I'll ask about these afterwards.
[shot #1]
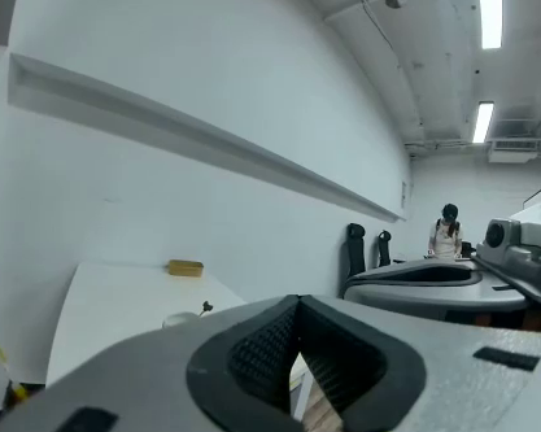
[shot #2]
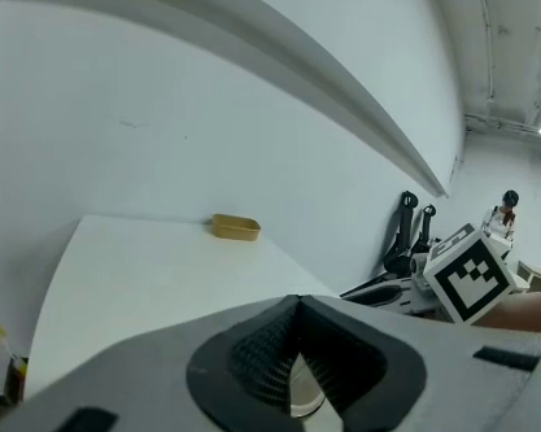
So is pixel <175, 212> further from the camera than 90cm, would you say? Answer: No
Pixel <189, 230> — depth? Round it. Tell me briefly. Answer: Approximately 64cm.
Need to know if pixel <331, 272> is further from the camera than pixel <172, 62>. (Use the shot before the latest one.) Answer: Yes
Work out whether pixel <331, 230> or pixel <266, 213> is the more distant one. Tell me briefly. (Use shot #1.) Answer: Pixel <331, 230> is the farther one.
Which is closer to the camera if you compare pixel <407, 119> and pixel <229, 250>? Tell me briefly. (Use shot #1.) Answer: Pixel <229, 250>, it seems.
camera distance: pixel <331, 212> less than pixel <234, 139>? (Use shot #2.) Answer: No
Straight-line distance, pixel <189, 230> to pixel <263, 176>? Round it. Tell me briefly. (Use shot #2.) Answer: Looks like 36cm.
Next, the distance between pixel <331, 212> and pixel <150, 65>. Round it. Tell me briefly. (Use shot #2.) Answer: About 109cm, straight-line.
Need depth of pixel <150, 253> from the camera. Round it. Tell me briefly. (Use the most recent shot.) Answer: I'd say 46cm.
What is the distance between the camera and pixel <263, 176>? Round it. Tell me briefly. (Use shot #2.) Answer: Looks like 80cm.
